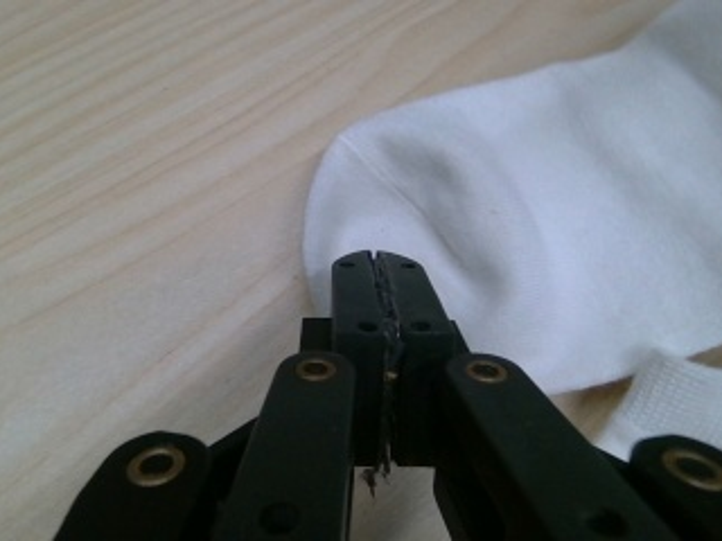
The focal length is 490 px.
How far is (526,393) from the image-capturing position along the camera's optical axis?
2.59 inches

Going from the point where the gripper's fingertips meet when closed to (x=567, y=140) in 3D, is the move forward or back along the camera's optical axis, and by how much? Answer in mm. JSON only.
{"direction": "forward", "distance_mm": 27}

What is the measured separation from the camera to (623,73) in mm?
159

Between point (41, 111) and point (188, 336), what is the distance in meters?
0.079

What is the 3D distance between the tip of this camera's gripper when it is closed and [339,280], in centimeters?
2.6

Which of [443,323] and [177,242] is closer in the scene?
[443,323]

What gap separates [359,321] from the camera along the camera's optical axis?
0.255 feet

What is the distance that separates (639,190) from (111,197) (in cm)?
13.6

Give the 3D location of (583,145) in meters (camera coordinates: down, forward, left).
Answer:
(-0.035, 0.141, -0.062)

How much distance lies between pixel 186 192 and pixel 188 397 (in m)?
0.053

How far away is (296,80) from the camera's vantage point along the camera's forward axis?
0.473 feet

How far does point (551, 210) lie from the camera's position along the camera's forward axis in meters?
0.136

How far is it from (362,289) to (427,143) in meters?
0.049

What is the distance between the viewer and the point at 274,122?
0.448 ft

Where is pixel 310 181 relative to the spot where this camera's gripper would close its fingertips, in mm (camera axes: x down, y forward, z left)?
(-31, 14, 16)

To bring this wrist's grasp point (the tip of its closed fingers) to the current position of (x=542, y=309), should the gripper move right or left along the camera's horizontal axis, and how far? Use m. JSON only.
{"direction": "right", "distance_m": 0.034}

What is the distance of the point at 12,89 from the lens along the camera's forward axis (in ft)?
0.431

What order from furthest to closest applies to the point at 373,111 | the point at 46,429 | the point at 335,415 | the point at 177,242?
the point at 373,111
the point at 177,242
the point at 46,429
the point at 335,415

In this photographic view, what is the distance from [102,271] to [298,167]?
5.6cm

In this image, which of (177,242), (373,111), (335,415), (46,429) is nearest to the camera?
(335,415)

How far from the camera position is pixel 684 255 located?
0.118 metres

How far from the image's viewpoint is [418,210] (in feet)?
0.369

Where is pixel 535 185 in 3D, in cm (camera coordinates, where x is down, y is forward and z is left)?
(-2.2, 13.0, -4.5)

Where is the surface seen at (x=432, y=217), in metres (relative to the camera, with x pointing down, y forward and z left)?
(-0.012, 0.112, -0.016)
